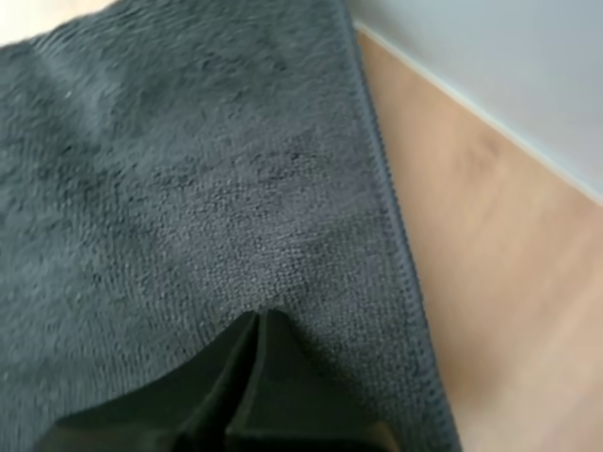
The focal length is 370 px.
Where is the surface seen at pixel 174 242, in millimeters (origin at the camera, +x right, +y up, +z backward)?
(-43, -4, -122)

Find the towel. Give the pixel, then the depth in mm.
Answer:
(189,169), 125 mm

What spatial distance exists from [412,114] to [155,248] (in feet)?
0.317

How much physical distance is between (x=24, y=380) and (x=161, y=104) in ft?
0.339

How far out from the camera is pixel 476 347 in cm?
10.9

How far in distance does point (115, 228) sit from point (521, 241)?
13.2cm

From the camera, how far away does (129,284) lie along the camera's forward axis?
0.397 feet

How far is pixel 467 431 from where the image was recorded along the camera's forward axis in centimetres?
10.6

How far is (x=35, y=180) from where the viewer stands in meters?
0.128

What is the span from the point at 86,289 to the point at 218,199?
5.4cm

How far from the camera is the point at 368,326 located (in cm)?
10.9

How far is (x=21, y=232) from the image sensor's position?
12.5 cm

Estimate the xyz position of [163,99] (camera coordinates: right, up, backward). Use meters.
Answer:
(-0.051, 0.047, -0.132)

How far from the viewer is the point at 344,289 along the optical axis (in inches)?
4.41

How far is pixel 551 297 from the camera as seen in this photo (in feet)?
0.355
